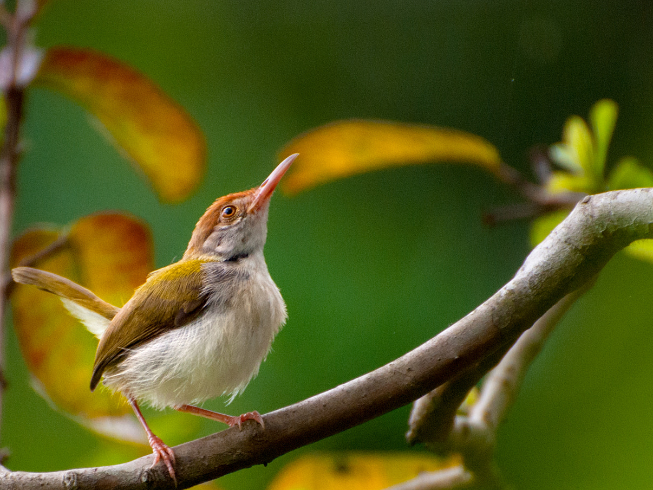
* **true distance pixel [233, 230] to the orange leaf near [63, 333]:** 6.4 cm
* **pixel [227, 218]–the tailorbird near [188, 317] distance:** 4.9 cm
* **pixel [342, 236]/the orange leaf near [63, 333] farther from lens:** pixel [342, 236]
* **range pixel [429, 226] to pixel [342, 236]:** 3.7 cm
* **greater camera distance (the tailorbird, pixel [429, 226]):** pixel [429, 226]
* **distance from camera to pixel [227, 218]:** 33.5 cm
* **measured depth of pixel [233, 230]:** 33.1 cm
